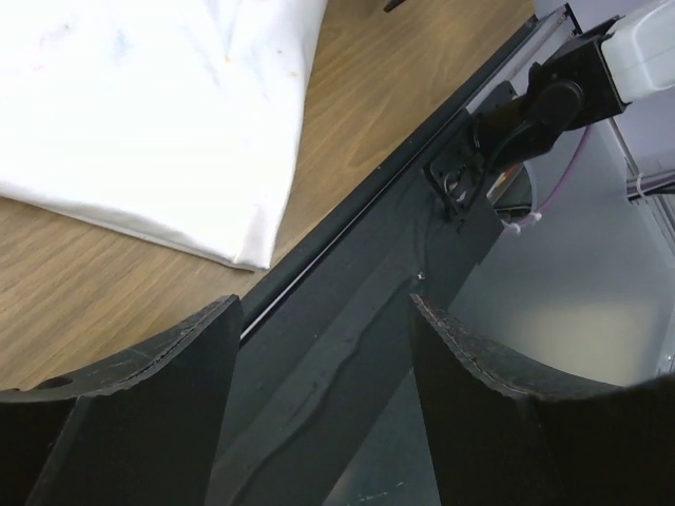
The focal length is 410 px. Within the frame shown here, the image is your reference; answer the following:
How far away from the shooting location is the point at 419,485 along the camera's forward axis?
0.338 feet

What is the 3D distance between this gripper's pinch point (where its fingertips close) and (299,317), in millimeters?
160

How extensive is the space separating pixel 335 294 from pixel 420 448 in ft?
0.74

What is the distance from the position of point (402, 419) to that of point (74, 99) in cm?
32.2

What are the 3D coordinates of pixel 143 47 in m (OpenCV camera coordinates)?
(-0.122, -0.131, 0.253)

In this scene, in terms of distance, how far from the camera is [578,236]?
1.780 ft

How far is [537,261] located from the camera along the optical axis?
18.95 inches

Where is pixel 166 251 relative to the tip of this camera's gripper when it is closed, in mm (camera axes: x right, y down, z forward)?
(-104, -21, 109)

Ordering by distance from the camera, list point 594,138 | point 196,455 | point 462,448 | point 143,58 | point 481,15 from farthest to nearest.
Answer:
1. point 594,138
2. point 481,15
3. point 143,58
4. point 196,455
5. point 462,448

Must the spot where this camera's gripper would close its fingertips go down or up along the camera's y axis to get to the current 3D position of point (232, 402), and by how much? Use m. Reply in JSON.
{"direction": "down", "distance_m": 0.024}

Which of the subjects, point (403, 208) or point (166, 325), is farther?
point (403, 208)

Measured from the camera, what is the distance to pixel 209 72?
10.57 inches

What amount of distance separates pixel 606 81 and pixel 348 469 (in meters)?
0.35

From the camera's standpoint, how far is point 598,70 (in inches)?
12.27

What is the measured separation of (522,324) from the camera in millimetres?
451

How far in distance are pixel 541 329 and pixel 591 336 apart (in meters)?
0.12

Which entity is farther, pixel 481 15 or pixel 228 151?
pixel 481 15

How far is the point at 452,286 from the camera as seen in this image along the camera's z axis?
0.40m

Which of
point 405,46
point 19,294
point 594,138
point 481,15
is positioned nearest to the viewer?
point 19,294

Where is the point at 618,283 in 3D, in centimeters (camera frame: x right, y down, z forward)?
(40.3, 3.5, 59.1)

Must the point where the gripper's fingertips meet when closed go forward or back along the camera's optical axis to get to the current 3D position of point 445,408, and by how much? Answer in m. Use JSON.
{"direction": "back", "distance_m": 0.074}

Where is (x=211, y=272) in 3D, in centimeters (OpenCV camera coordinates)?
(-8.5, 0.9, 27.3)

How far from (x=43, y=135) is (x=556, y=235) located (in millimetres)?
520

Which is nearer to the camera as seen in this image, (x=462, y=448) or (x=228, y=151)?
(x=462, y=448)

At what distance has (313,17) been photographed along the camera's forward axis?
32.5 cm

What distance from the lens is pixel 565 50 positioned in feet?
1.11
